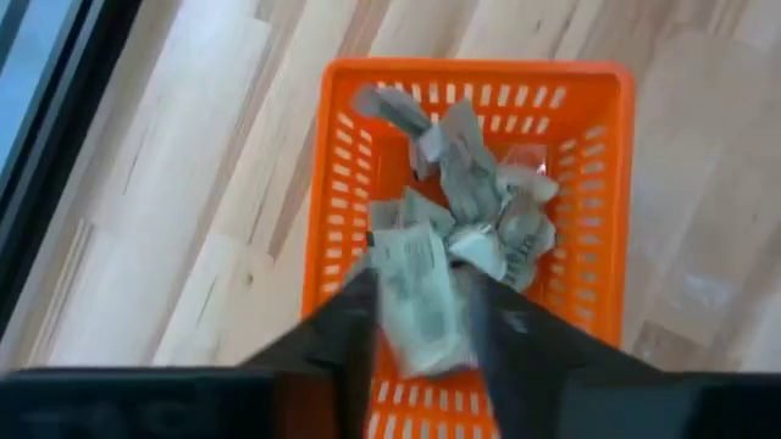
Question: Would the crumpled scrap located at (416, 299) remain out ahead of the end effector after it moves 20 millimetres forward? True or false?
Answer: True

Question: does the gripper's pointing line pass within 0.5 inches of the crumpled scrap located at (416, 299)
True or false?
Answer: False

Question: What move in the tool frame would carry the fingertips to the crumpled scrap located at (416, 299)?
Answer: Left by 1 millimetre, down by 31 millimetres, forward by 49 millimetres

